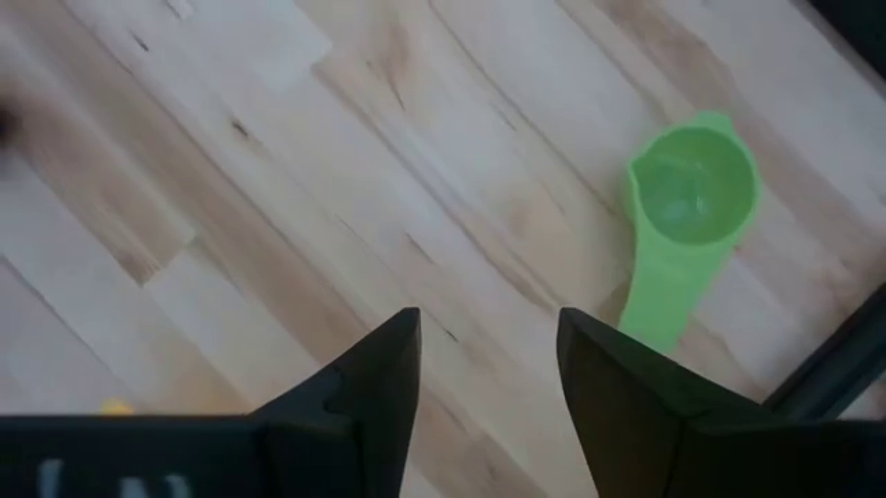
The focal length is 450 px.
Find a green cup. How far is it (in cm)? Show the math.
Location: (694, 179)
Edge pixels: (628, 294), (731, 125)
Span in the image = √((731 − 628)² + (294 − 125)²) = 198 px
Physical span ≈ 10.1 cm
Depth = focal length × physical span / span in the image = 450 × 10.1 / 198 = 23.0 cm
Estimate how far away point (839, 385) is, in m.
0.243
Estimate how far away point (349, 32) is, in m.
0.259
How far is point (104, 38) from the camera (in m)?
0.257
